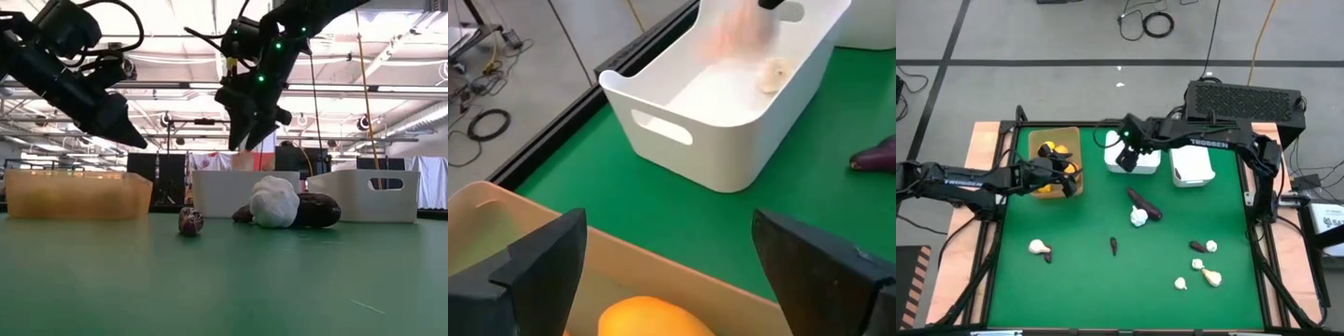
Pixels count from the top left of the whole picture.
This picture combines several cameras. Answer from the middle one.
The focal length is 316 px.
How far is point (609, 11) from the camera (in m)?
2.771
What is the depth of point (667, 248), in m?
0.242
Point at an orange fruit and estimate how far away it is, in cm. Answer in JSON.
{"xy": [649, 324], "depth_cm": 15.9}
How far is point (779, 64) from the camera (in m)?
0.316
